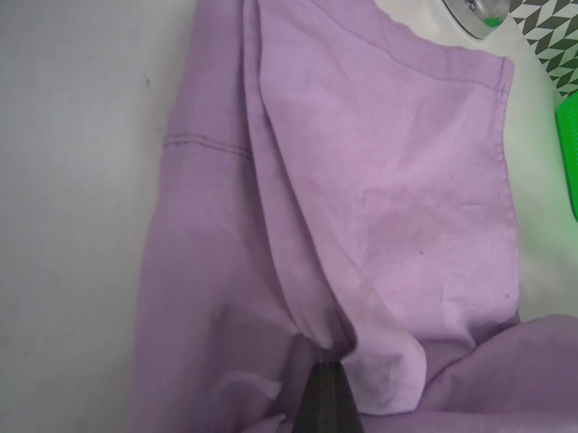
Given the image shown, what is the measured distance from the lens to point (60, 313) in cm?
7.6

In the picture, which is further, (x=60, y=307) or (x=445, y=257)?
(x=445, y=257)

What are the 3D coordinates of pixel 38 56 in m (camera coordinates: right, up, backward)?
(-0.078, 0.046, -0.085)

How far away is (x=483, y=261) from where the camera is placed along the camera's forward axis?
14.2 centimetres

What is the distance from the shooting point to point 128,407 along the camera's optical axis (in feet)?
0.256

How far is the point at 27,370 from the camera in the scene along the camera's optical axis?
7.1 centimetres

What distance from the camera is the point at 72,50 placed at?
90 millimetres

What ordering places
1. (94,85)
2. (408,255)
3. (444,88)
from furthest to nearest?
(444,88)
(408,255)
(94,85)

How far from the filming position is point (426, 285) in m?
0.125

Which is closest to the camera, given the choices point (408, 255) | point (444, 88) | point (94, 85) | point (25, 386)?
point (25, 386)

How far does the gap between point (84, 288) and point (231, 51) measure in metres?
0.096

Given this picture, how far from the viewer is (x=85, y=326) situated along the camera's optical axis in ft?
0.255

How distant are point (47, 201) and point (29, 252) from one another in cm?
1.4

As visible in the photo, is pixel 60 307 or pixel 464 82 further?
pixel 464 82

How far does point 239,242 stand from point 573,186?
54.4 cm

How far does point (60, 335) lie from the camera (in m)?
0.075

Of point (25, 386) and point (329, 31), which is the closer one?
point (25, 386)

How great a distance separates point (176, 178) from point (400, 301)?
0.373 ft

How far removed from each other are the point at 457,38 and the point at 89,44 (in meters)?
0.308

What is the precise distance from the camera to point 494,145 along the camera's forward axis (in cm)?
17.0

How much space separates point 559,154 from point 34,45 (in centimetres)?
60.6

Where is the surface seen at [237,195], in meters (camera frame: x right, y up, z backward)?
(-0.020, 0.007, -0.098)

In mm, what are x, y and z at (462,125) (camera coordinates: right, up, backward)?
(119, 58, -159)
